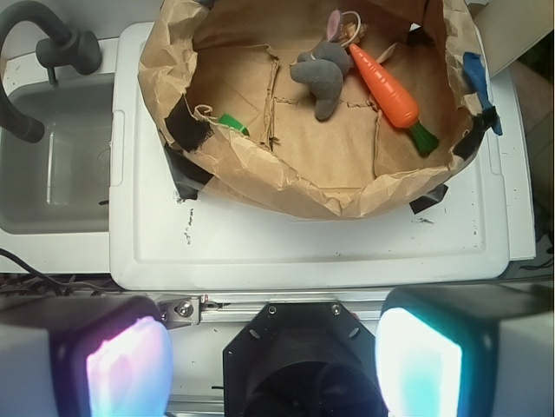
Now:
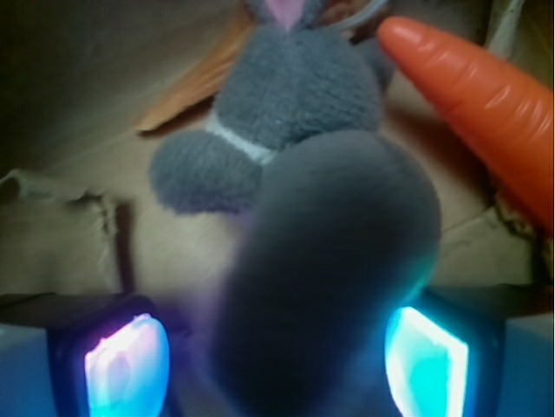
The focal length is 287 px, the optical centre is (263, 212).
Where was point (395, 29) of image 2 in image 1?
[353, 45]
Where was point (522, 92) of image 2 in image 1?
[373, 65]
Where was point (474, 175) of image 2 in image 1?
[368, 92]
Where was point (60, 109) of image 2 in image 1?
[271, 36]
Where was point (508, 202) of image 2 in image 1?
[373, 99]
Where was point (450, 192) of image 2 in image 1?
[360, 93]
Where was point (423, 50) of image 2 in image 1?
[356, 51]
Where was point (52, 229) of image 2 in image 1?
[259, 63]
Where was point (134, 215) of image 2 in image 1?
[280, 68]
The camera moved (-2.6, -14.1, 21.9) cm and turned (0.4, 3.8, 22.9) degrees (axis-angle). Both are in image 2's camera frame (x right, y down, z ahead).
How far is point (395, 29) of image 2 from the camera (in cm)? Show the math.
In image 1: (353, 45)
Lens distortion: too large to triangulate
Depth ≈ 5.4 cm
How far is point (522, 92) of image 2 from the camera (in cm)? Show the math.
In image 1: (373, 65)
Lens distortion: too large to triangulate
Depth ≈ 5.1 cm
